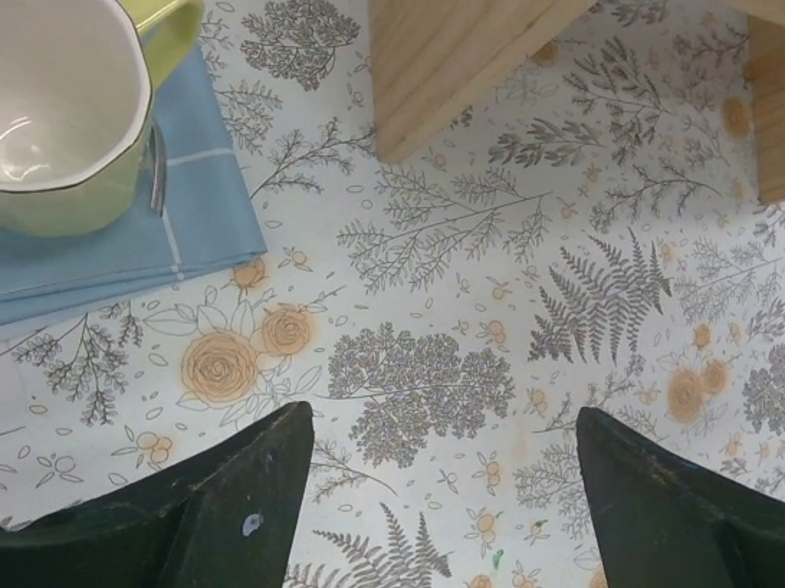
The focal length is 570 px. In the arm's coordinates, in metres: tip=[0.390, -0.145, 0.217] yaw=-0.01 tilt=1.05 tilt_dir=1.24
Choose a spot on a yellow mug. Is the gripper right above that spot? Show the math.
Yellow mug: pixel (84, 63)
Going straight down, the gripper lands at: (279, 408)
Offset right in the picture ≈ -0.096 m
Offset up in the picture ≈ 0.127 m
Picture right, in the arm's axes = (cos(yaw), sin(yaw)) = (cos(-0.01), sin(-0.01)) = (1.000, -0.010)
Picture up, in the arm's axes = (-sin(yaw), cos(yaw)) = (0.010, 1.000)
Move = offset right × picture right + offset up × picture up = -0.096 × (1.000, -0.010) + 0.127 × (0.010, 1.000) = (-0.095, 0.128) m
Target = tip + move = (0.390, -0.145) + (-0.095, 0.128) = (0.295, -0.017) m
Distance to move = √((-0.095)² + 0.128²) = 0.159 m
Lined up (within 0.02 m)? 0.159 ≥ 0.02, so no
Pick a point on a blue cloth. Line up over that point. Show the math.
Blue cloth: pixel (206, 233)
Going straight down, the gripper lands at: (279, 408)
Offset right in the picture ≈ -0.045 m
Offset up in the picture ≈ 0.093 m
Picture right, in the arm's axes = (cos(yaw), sin(yaw)) = (cos(-0.01), sin(-0.01)) = (1.000, -0.010)
Picture up, in the arm's axes = (-sin(yaw), cos(yaw)) = (0.010, 1.000)
Move = offset right × picture right + offset up × picture up = -0.045 × (1.000, -0.010) + 0.093 × (0.010, 1.000) = (-0.044, 0.093) m
Target = tip + move = (0.390, -0.145) + (-0.044, 0.093) = (0.346, -0.052) m
Distance to move = √((-0.044)² + 0.093²) = 0.103 m
Lined up before the move (within 0.02 m)? 0.103 ≥ 0.02, so no
